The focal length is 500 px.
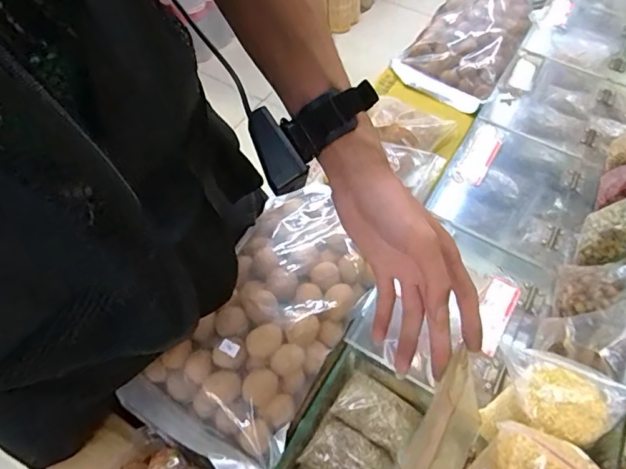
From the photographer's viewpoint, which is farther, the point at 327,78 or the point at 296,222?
the point at 296,222

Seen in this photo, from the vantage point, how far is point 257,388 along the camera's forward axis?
546 mm

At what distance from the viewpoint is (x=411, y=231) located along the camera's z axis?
1.194 ft

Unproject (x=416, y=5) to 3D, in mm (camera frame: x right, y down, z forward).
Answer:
(474, -1049, 2129)

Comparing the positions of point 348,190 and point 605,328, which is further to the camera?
point 605,328

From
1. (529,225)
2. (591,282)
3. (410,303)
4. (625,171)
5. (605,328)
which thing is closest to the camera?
(410,303)

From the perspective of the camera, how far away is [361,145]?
379 mm

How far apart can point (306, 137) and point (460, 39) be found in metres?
0.566

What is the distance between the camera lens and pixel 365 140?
1.249ft

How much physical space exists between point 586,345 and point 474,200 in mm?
304

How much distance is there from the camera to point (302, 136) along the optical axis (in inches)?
15.60

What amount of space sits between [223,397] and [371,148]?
0.311 m

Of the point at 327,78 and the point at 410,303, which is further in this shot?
the point at 410,303

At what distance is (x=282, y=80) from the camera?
0.395m

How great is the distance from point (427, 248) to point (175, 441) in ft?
1.079

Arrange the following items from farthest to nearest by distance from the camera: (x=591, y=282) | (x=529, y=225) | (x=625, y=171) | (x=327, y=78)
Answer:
(x=529, y=225) > (x=625, y=171) > (x=591, y=282) > (x=327, y=78)

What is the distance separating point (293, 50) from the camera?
380 millimetres

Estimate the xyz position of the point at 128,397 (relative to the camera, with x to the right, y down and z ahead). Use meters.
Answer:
(-0.186, 0.163, 0.561)

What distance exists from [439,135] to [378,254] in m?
0.388

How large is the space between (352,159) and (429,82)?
1.672ft

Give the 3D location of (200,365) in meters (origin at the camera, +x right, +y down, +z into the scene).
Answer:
(-0.116, 0.135, 0.566)

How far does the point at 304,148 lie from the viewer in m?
0.397

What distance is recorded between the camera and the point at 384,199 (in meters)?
0.372
